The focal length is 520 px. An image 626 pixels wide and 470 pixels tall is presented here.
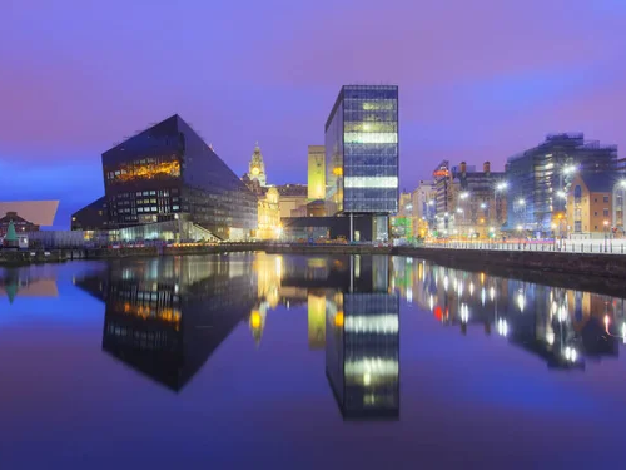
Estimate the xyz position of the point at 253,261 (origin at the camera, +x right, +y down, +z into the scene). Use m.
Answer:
(-8.45, 3.75, 72.73)

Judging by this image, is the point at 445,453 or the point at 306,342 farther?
the point at 306,342

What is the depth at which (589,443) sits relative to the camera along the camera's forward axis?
927 centimetres

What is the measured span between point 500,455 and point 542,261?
44.2 metres

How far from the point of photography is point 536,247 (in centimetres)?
6281

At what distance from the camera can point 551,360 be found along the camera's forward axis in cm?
1554

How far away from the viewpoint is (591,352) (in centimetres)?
1651

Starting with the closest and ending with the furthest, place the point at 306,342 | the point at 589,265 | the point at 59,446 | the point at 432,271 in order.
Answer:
the point at 59,446 → the point at 306,342 → the point at 589,265 → the point at 432,271

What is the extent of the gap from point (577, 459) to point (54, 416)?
962cm

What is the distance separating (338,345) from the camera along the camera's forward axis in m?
17.3

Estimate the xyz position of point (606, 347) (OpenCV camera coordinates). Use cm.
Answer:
(947, 365, 1717)

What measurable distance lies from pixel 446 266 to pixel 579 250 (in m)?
15.0

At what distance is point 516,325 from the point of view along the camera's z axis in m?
21.6

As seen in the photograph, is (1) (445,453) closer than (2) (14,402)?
Yes

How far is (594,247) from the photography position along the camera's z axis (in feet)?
168

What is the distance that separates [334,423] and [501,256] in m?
50.8

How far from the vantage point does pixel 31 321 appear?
71.6 feet

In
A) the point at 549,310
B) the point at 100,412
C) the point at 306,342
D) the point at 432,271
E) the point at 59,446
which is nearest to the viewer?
the point at 59,446

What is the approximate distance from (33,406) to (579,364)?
46.6 ft

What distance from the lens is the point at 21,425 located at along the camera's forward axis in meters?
9.65

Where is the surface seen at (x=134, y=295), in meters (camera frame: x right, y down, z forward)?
(-10.88, 3.67, 30.94)

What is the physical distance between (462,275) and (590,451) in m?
41.0

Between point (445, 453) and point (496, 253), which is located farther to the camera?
point (496, 253)
